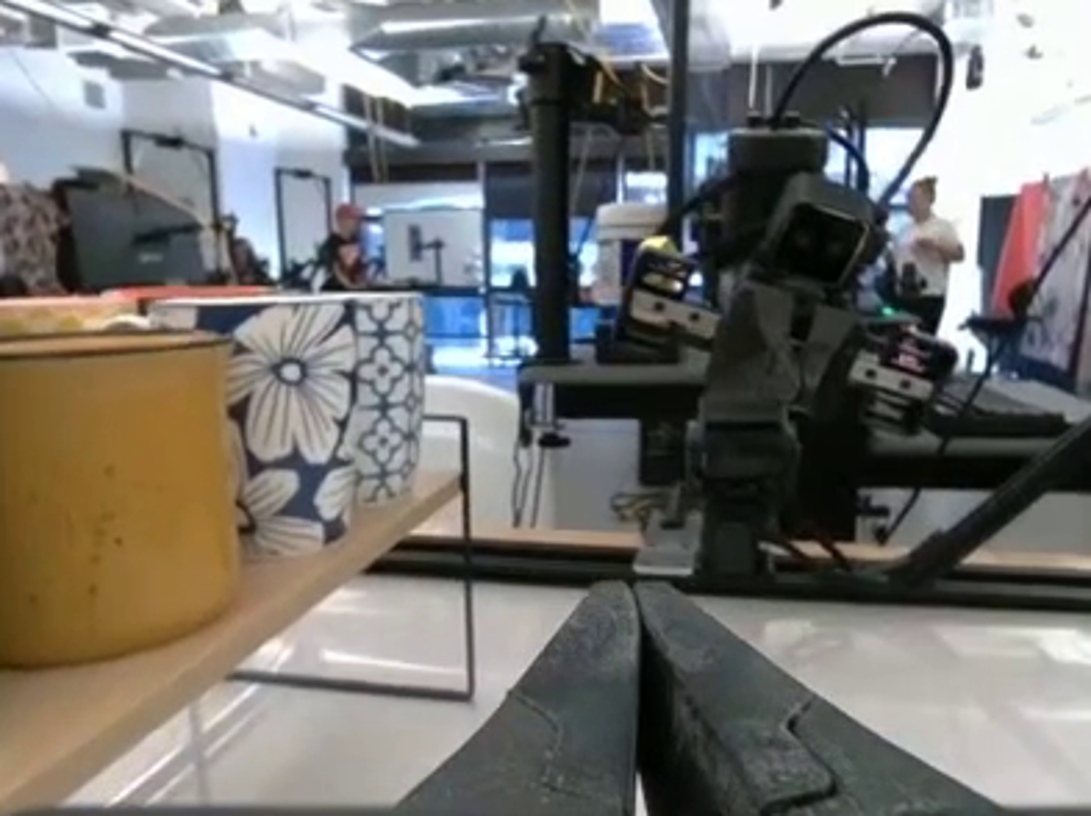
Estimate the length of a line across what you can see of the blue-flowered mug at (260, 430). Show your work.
Physical size ≈ 10.7 cm
Edges: (253, 297), (267, 557)
Apparent size = √((267 − 253)² + (557 − 297)²) = 260 px
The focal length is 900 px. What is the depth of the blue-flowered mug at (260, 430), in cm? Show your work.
Distance from the camera = focal length × physical size ÷ apparent size = 900 × 10.7 ÷ 260 = 37.0 cm
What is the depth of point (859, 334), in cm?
48.3
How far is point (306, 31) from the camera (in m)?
4.433
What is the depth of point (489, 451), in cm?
129.9
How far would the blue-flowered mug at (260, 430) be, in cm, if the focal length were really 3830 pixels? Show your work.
Distance from the camera = focal length × physical size ÷ apparent size = 3830 × 10.7 ÷ 260 = 157.6 cm
